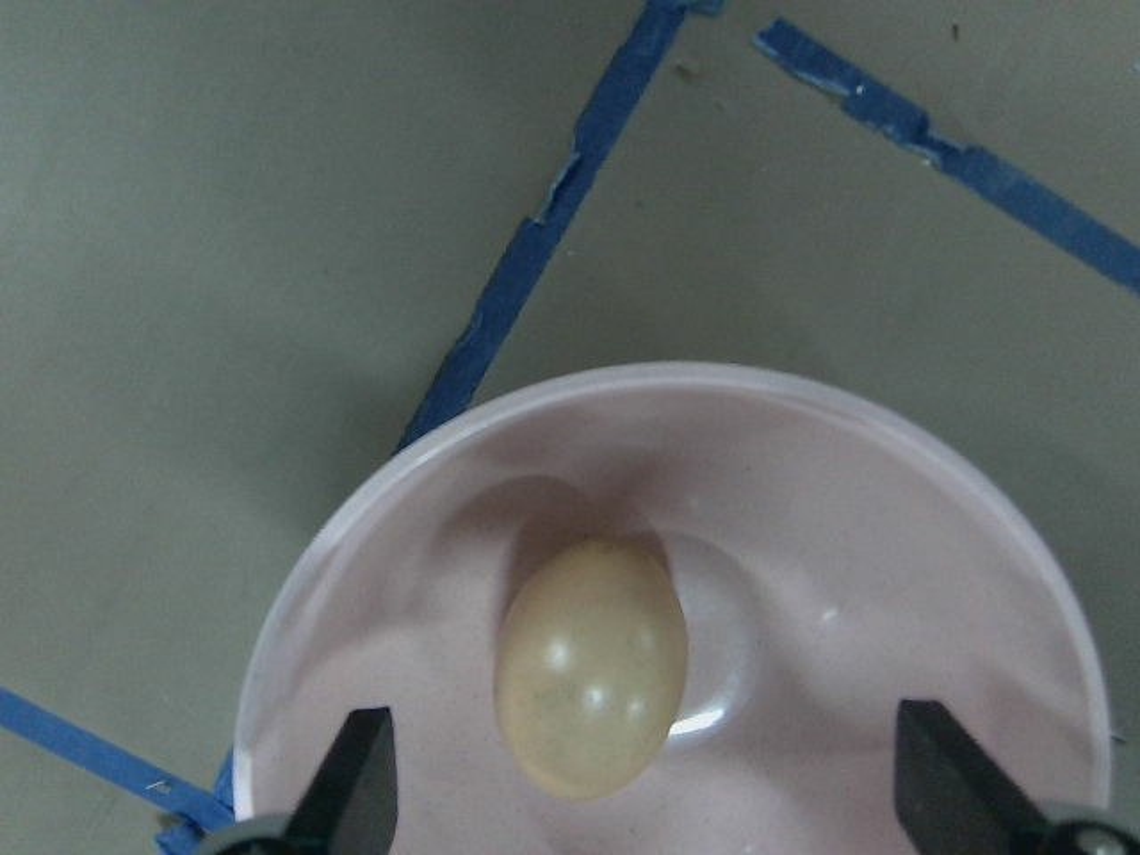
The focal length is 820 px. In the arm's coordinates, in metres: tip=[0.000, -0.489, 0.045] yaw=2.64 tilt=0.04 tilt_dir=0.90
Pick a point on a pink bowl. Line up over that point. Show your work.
Pink bowl: pixel (852, 569)
Going straight down, the gripper lands at: (635, 700)
Error right in the image: about 0.049 m
Error up in the image: about 0.022 m
Image right, in the arm's axes = (cos(yaw), sin(yaw)) = (cos(2.64), sin(2.64)) = (-0.877, 0.481)
Image up, in the arm's axes = (-sin(yaw), cos(yaw)) = (-0.481, -0.877)
Move = error right * image right + error up * image up = 0.049 * (-0.877, 0.481) + 0.022 * (-0.481, -0.877) = (-0.054, 0.004) m
New position = tip + move = (0.000, -0.489) + (-0.054, 0.004) = (-0.054, -0.485) m
Distance to move = sqrt((-0.054)^2 + 0.004^2) = 0.054 m
Lined up already (within 0.02 m)? 0.054 >= 0.02, so no
